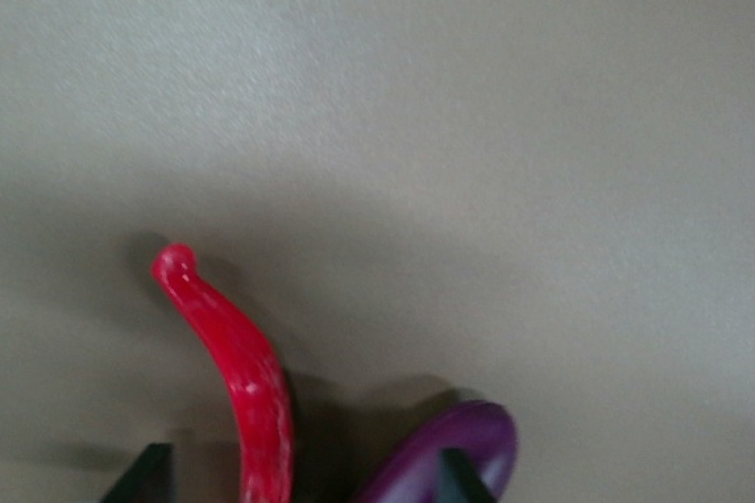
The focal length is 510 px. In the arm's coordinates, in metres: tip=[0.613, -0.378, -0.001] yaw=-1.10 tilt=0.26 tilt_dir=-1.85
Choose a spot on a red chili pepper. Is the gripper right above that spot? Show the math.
Red chili pepper: pixel (244, 356)
Spot straight below the gripper: (302, 448)
Offset right in the image ≈ -0.016 m
Offset up in the image ≈ 0.039 m
Image right, in the arm's axes = (cos(yaw), sin(yaw)) = (cos(-1.10), sin(-1.10)) = (0.454, -0.891)
Image up, in the arm's axes = (-sin(yaw), cos(yaw)) = (0.891, 0.454)
Move = offset right × image right + offset up × image up = -0.016 × (0.454, -0.891) + 0.039 × (0.891, 0.454) = (0.027, 0.032) m
New position = tip + move = (0.613, -0.378) + (0.027, 0.032) = (0.640, -0.346) m
Distance to move = √(0.027² + 0.032²) = 0.042 m
Lined up (within 0.02 m)? 0.042 ≥ 0.02, so no
